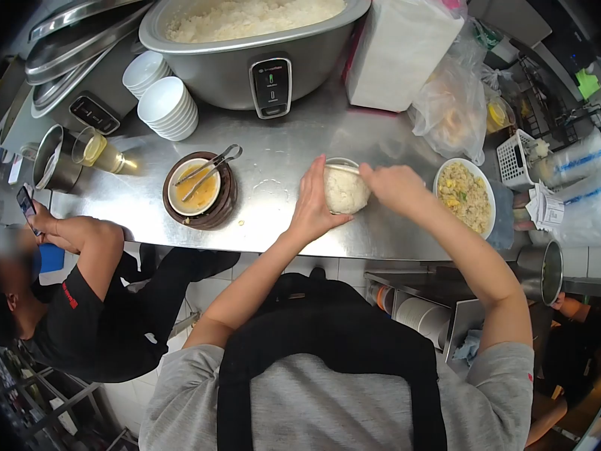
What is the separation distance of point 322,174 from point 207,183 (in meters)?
0.215

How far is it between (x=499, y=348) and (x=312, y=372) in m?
0.211

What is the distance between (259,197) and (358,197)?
19.2 cm

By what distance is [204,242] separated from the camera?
44.0 centimetres

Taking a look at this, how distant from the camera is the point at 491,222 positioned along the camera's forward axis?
0.423m

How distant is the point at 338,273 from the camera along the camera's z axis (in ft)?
4.108

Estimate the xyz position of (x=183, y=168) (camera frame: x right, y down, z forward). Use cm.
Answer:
(-23.1, -11.3, 40.5)

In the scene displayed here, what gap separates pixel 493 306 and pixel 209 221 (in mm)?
477

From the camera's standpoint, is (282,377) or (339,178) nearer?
(282,377)

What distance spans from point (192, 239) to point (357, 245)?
0.427 m

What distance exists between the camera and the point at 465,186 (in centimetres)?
41.4

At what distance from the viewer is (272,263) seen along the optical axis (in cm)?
35.4

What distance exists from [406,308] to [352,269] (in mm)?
513

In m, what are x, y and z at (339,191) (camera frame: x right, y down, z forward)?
(0.066, -0.059, 0.386)

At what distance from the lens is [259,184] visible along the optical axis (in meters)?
0.458

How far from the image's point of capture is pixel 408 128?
0.514 metres

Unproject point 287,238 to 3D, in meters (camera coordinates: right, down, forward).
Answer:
(-0.021, 0.021, 0.378)

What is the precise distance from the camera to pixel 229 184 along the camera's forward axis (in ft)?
1.308

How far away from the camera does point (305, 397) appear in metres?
0.147
